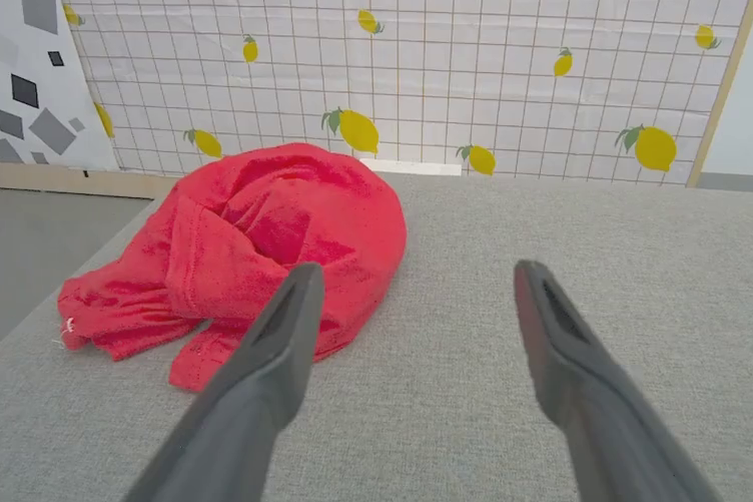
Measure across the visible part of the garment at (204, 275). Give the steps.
Physical size ≈ 24.2 cm
Endpoints: (60, 314), (403, 224)
Size in pixels = √((403 - 60)² + (314 - 224)²) = 355 px
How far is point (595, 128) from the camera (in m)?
0.93
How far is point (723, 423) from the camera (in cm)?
24.4
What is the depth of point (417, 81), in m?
0.92
